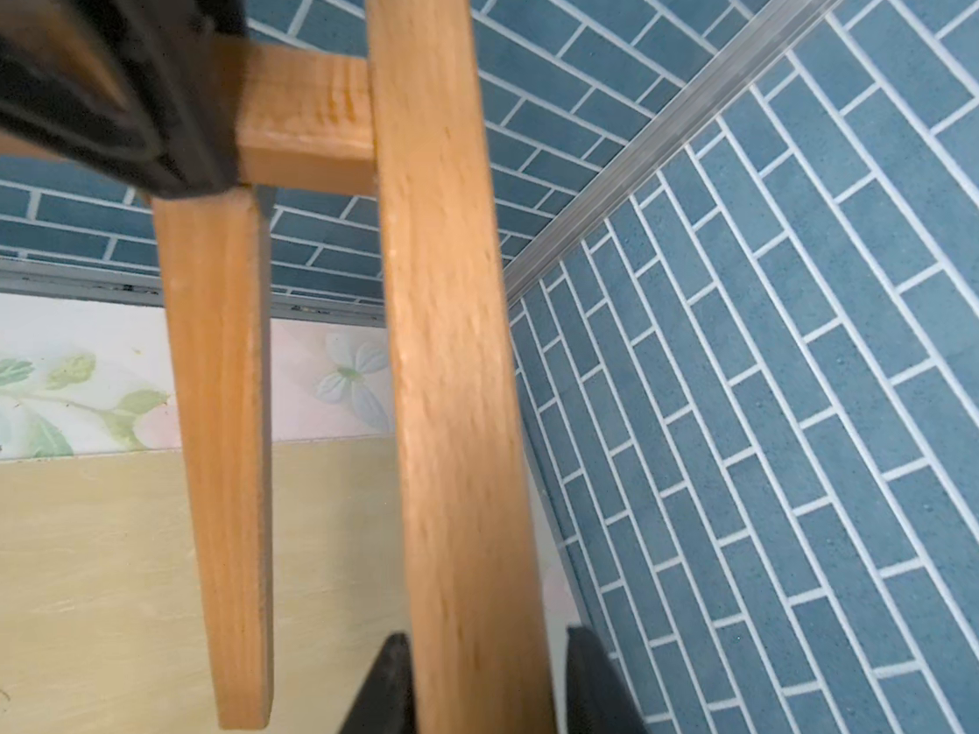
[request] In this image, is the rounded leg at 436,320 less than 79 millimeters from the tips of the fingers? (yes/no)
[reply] Yes
